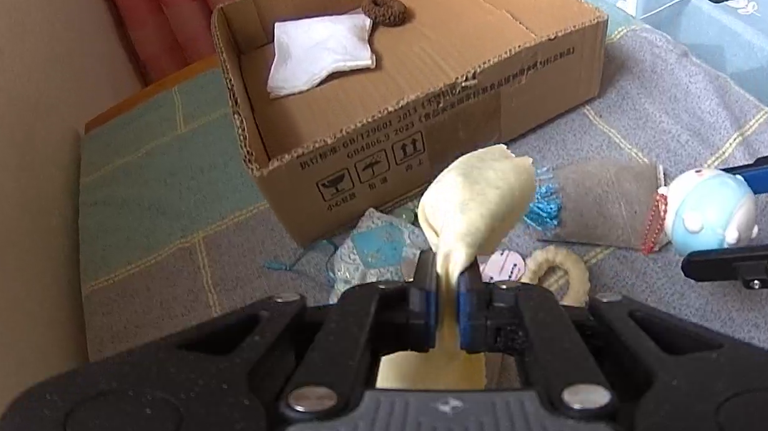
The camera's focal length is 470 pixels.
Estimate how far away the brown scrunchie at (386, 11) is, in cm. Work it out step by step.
Physical span ≈ 4.4 cm
Edge pixels: (362, 12), (409, 10)
Span in pixels = sqrt((409 - 362)^2 + (12 - 10)^2) = 47 px
Distance from the camera = focal length * physical span / span in pixels = 470 * 4.4 / 47 = 44.0 cm
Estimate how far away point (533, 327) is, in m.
0.082
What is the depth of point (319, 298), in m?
0.257
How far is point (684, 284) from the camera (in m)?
0.243
